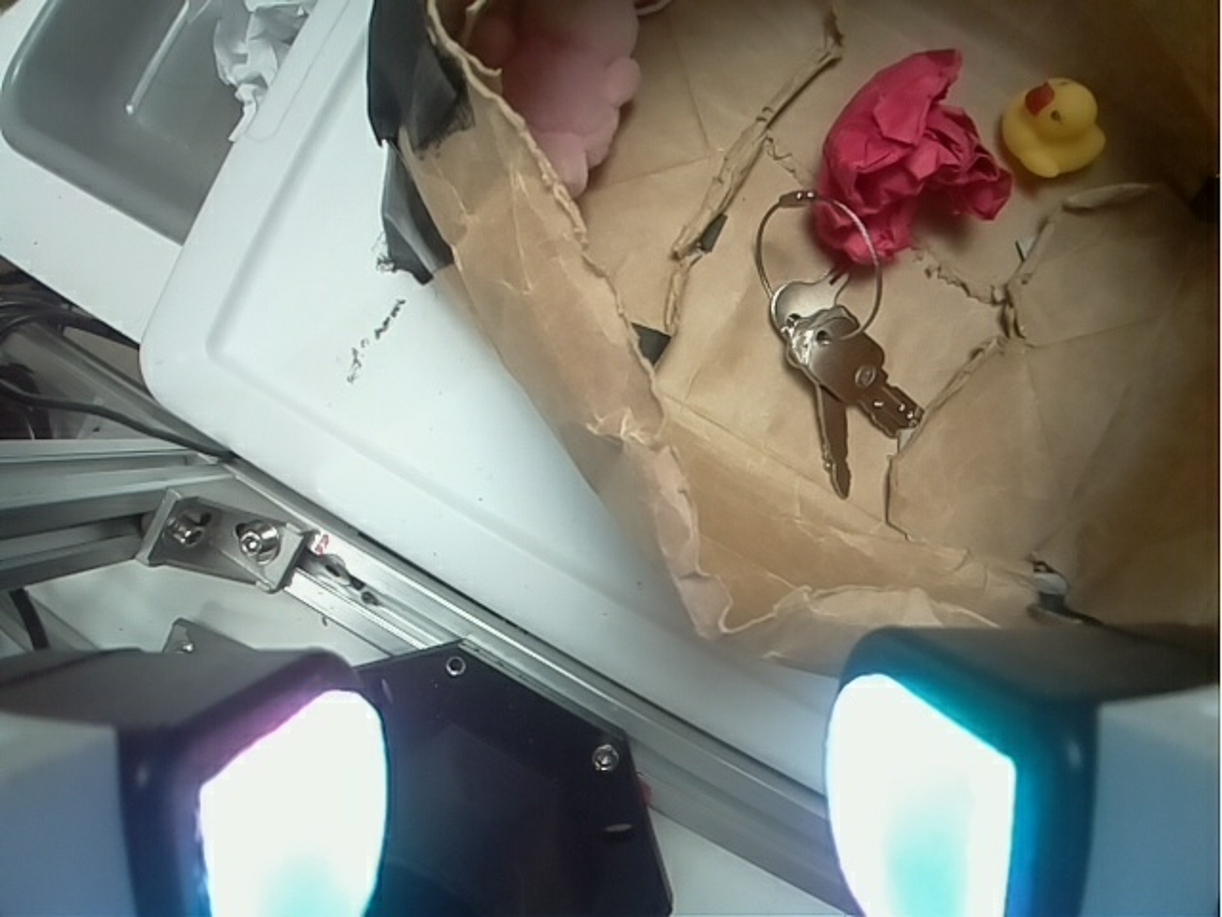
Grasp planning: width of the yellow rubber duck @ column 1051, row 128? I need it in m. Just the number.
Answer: 0.028
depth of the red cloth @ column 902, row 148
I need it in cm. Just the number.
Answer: 16.7
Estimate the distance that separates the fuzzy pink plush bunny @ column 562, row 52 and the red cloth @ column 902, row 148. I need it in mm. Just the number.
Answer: 103
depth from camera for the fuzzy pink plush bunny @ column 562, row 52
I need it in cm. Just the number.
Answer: 18.5
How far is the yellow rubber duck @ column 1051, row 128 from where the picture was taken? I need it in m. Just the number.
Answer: 0.182
